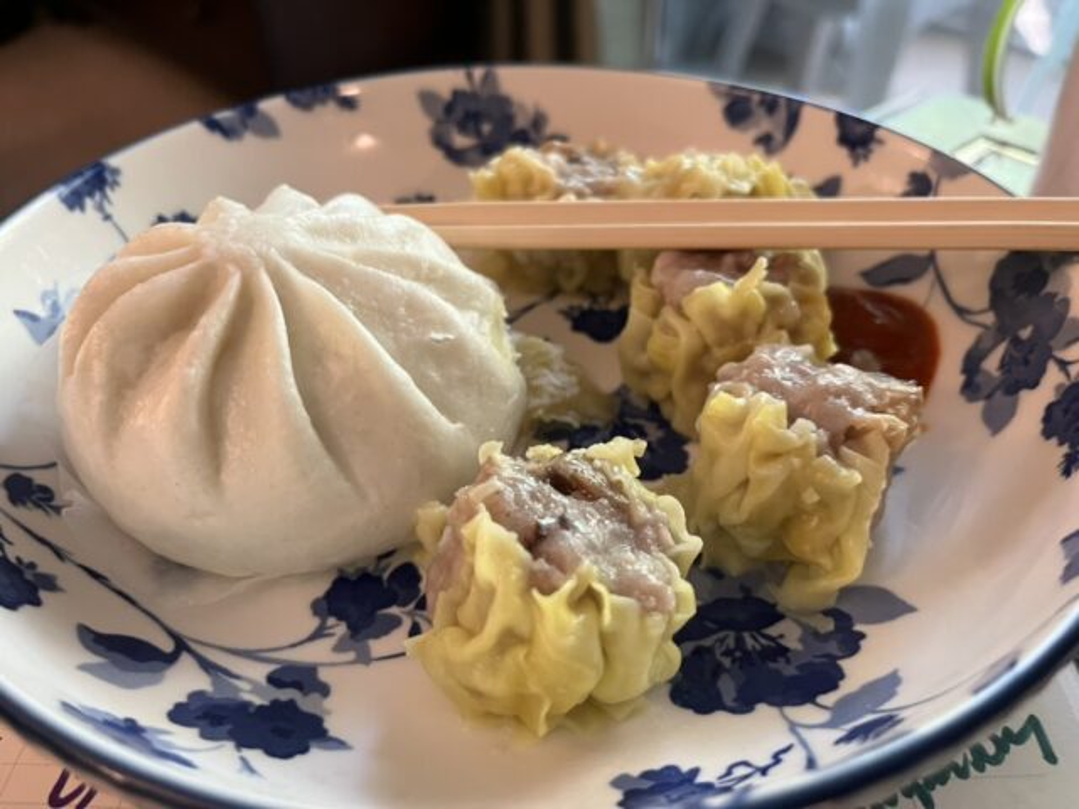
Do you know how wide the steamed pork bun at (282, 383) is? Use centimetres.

8.2

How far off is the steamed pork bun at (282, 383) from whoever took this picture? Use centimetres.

28.6

